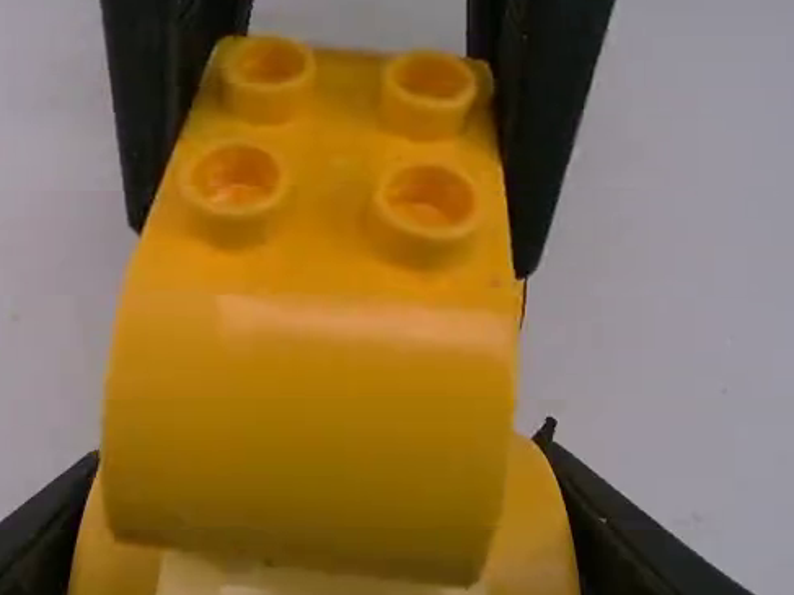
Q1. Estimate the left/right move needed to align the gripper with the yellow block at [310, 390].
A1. 0.1cm left to line up with the yellow block at [310, 390].

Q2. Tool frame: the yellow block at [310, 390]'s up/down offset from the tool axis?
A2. Jog 4.1cm up.

